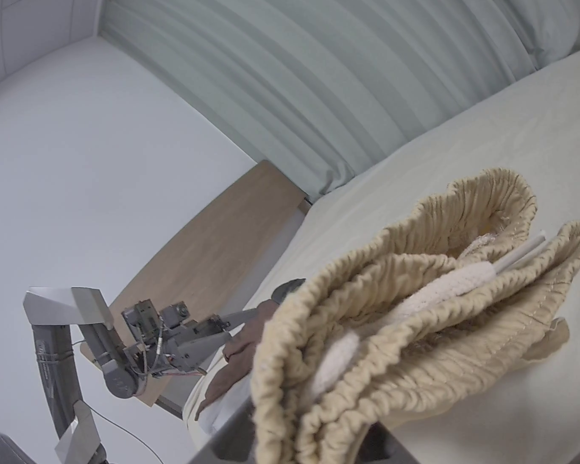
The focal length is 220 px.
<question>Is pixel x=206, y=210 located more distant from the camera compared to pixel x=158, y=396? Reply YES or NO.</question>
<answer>YES</answer>
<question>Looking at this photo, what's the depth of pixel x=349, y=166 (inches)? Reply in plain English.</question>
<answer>Pixel x=349, y=166 sits about 51.2 in away.</answer>
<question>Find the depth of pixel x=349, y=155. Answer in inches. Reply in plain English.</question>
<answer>Estimated at 49.3 in.</answer>
